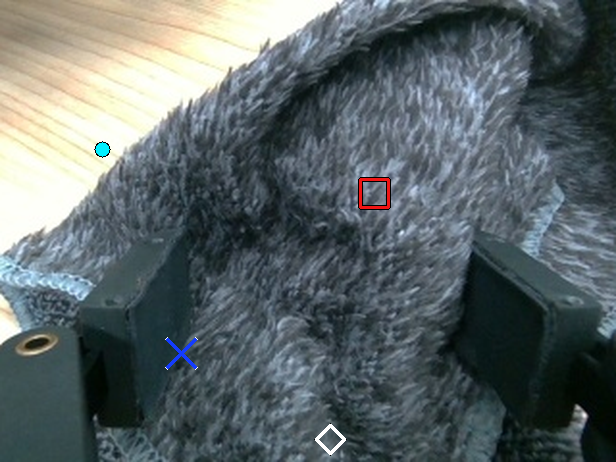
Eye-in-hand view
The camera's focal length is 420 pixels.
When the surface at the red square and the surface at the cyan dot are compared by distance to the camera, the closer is the surface at the red square.
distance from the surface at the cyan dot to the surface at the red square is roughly 9.2 centimeters
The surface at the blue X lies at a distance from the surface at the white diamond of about 3.4 centimeters.
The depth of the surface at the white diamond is 7.9 centimeters.
